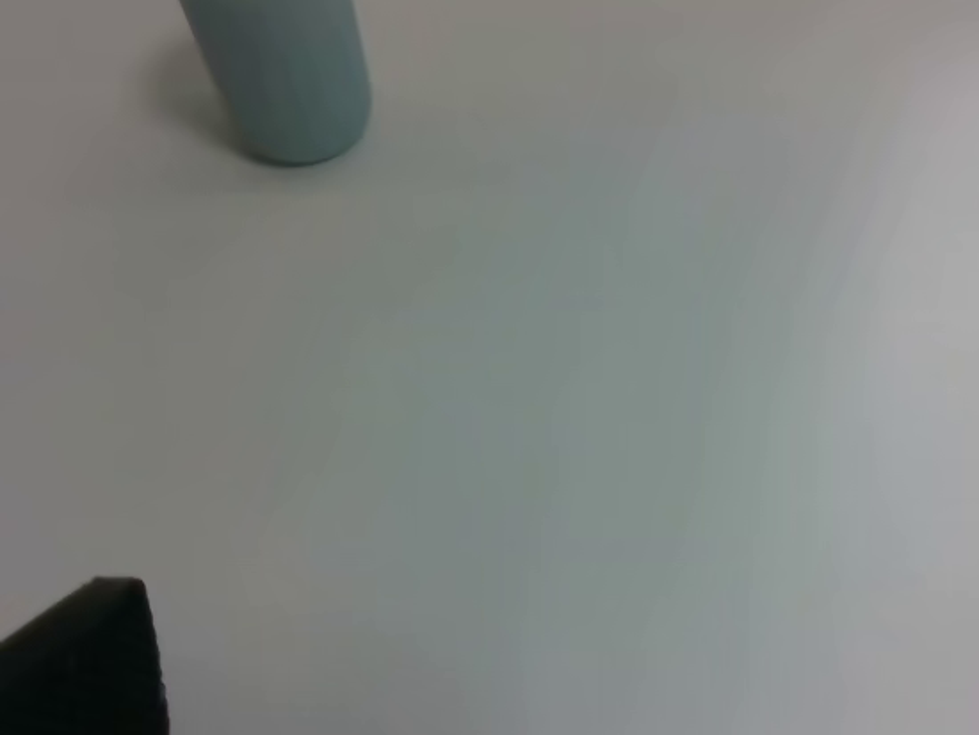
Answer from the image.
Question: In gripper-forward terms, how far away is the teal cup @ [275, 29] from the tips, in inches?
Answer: To be level with the teal cup @ [275, 29], the gripper must still advance 13.5 inches.

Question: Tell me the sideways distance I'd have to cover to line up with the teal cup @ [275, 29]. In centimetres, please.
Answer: The TCP must translate sideways to align with the teal cup @ [275, 29], by 10.6 centimetres to the left.

